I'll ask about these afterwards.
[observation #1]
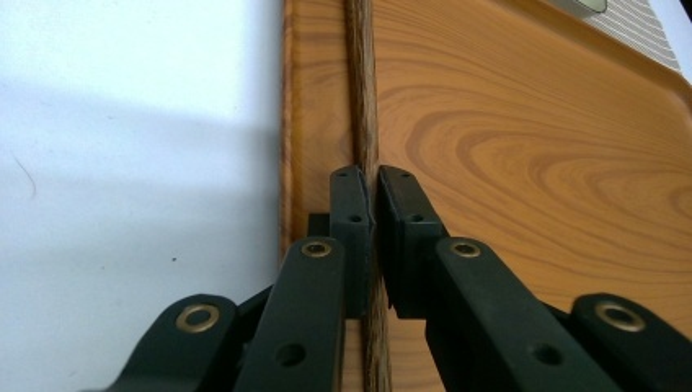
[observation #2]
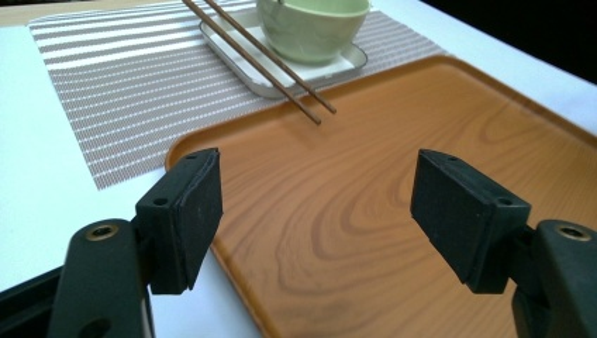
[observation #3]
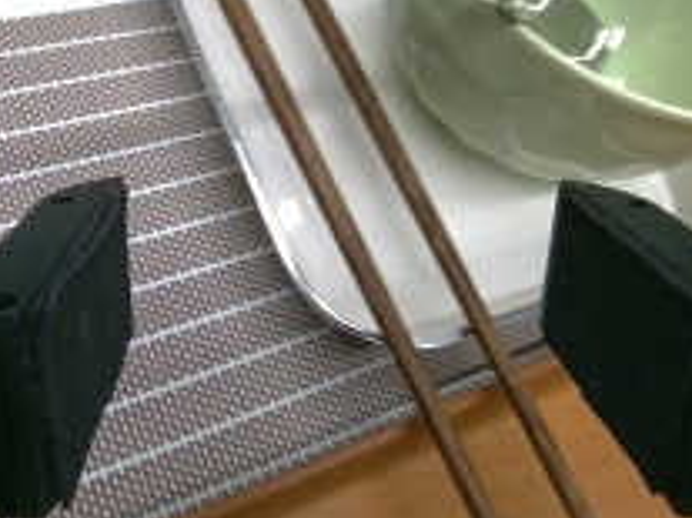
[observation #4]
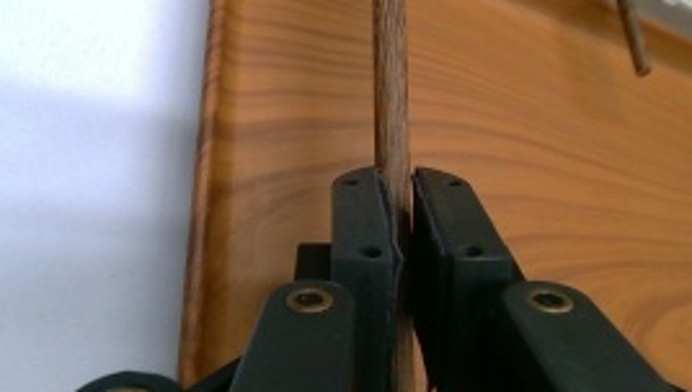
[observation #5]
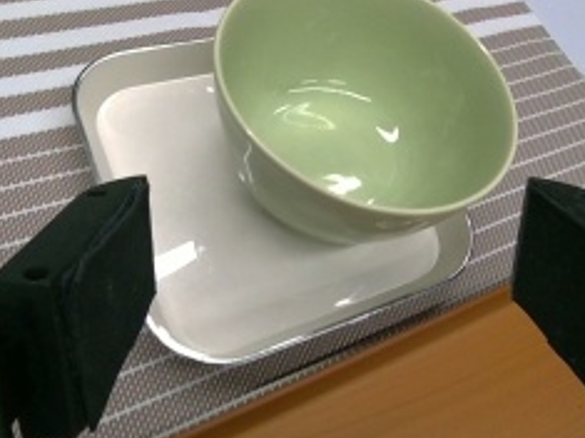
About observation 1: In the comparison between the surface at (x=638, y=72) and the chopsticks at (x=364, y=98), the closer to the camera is the chopsticks at (x=364, y=98).
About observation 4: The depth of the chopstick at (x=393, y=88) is 4.4 inches.
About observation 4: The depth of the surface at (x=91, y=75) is 4.7 inches.
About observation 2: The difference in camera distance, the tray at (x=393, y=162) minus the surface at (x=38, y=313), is 7.4 inches.
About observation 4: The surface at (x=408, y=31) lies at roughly 6.4 inches from the camera.
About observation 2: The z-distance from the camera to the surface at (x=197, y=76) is 11.6 inches.
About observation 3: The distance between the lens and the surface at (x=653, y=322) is 3.5 inches.
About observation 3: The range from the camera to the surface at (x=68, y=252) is 3.2 inches.
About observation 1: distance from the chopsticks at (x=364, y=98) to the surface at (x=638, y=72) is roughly 11.4 inches
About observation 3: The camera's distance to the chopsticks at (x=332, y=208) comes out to 6.8 inches.
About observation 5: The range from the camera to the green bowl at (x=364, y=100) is 10.3 inches.
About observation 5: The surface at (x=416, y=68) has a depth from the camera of 9.8 inches.
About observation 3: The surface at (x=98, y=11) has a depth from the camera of 8.0 inches.
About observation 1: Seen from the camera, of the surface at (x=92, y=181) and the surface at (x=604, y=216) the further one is the surface at (x=604, y=216).
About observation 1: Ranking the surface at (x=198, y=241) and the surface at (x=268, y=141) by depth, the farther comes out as the surface at (x=268, y=141).
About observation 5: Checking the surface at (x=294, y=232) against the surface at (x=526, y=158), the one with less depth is the surface at (x=294, y=232).
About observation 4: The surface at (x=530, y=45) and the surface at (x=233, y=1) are 4.0 inches apart.
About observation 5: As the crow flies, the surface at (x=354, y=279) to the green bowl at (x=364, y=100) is 3.5 inches.
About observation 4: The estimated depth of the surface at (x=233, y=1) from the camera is 5.5 inches.
